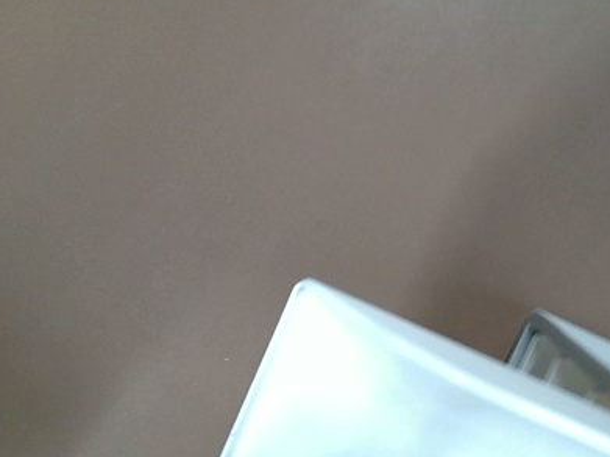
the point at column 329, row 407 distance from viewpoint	27.5 cm
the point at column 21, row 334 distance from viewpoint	53.2 cm
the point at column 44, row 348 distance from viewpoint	53.0 cm
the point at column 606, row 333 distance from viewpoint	46.9 cm
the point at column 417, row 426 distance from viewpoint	27.1 cm
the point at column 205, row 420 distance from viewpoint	51.9 cm
